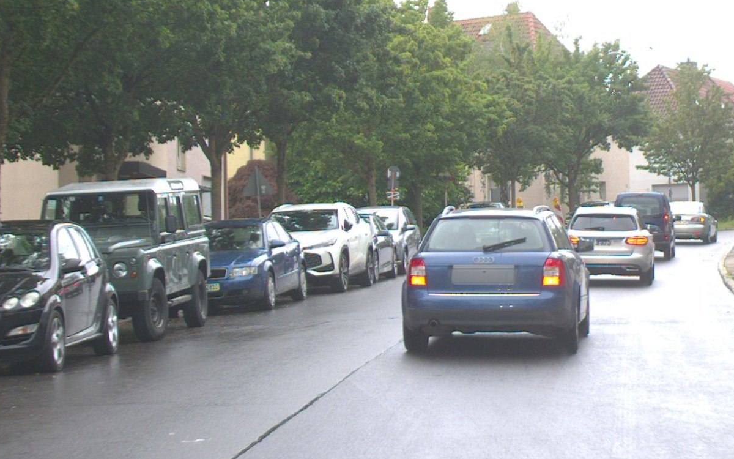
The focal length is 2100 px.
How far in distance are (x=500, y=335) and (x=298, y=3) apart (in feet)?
58.3

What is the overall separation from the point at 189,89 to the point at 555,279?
18122 millimetres

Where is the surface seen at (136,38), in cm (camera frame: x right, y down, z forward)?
(-343, -281, 3119)

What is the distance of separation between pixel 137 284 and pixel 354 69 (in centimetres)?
1800

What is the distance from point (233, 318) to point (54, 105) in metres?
4.00

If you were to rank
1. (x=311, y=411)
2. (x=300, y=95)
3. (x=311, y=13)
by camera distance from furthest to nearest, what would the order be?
(x=300, y=95) > (x=311, y=13) > (x=311, y=411)

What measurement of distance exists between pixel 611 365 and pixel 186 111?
17.6 m

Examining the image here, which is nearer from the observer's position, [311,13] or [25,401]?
[25,401]

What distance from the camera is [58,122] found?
107ft

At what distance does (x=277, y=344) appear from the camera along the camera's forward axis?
23.2 m

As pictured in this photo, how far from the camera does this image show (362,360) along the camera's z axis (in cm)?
2011

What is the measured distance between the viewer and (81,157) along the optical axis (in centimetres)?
3716

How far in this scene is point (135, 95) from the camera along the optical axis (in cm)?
3387

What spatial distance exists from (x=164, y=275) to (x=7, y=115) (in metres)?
9.92

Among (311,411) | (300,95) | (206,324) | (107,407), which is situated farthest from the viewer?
(300,95)

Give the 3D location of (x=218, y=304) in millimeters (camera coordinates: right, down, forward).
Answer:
(-1969, 988, 27884)

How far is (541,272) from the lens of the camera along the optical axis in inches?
765

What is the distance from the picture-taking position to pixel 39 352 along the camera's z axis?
19874 millimetres

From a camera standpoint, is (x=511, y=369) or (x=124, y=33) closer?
(x=511, y=369)

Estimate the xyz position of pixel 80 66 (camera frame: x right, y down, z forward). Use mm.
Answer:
(-4212, -2383, 30847)

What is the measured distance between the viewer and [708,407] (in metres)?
15.5

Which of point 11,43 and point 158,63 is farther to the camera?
point 158,63

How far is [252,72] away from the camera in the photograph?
3540 centimetres
